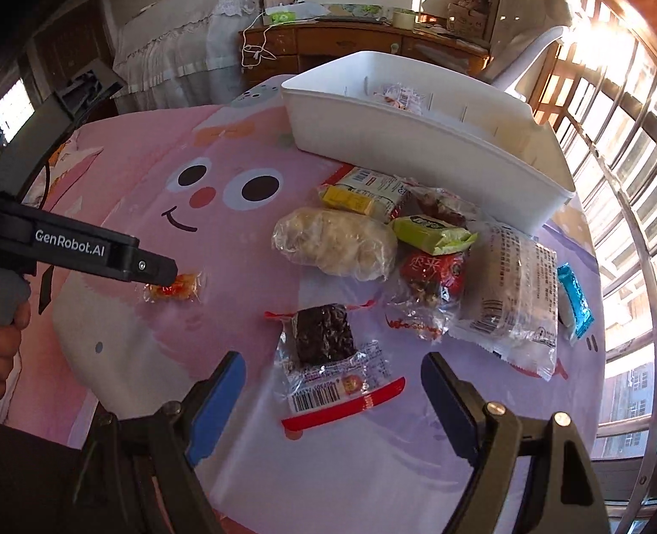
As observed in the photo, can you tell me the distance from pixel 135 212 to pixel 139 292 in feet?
0.434

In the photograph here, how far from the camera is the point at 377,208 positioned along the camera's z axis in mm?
213

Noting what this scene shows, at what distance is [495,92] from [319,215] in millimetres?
368

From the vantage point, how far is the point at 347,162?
281mm

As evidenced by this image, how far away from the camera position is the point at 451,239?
17.3 centimetres

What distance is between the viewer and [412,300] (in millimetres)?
178

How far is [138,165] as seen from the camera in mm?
550

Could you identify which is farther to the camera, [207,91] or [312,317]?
[207,91]

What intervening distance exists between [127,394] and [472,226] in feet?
1.100

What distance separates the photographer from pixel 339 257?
180 mm

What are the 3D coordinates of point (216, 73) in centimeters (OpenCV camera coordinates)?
(-62.8, -110.0, 106.4)

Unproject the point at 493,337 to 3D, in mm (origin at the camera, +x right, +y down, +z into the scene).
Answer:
(118, 49, 154)

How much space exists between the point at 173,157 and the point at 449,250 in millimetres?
395

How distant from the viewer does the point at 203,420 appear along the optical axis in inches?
2.72

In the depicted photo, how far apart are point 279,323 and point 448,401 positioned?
140mm

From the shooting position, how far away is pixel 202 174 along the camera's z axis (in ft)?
0.964

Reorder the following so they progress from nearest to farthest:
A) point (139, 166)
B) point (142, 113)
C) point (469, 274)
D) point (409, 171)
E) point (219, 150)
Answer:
point (469, 274), point (409, 171), point (219, 150), point (139, 166), point (142, 113)

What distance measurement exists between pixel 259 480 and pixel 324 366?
0.100 metres

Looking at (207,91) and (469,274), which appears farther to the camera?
(207,91)

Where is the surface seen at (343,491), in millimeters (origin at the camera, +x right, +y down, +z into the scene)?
(9, 151, 128)

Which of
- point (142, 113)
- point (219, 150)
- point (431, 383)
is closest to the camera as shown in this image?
point (431, 383)

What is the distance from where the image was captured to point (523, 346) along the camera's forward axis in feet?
0.484

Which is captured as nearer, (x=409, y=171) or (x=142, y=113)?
(x=409, y=171)
